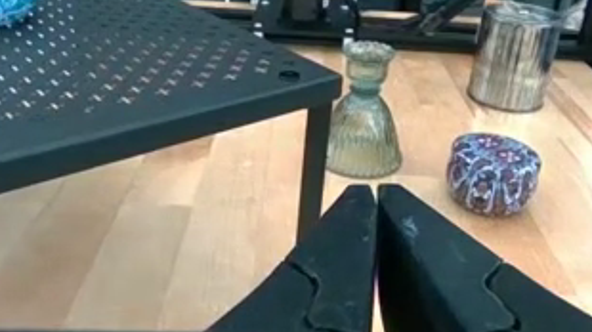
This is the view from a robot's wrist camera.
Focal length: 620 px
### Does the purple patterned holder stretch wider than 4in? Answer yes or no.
No.

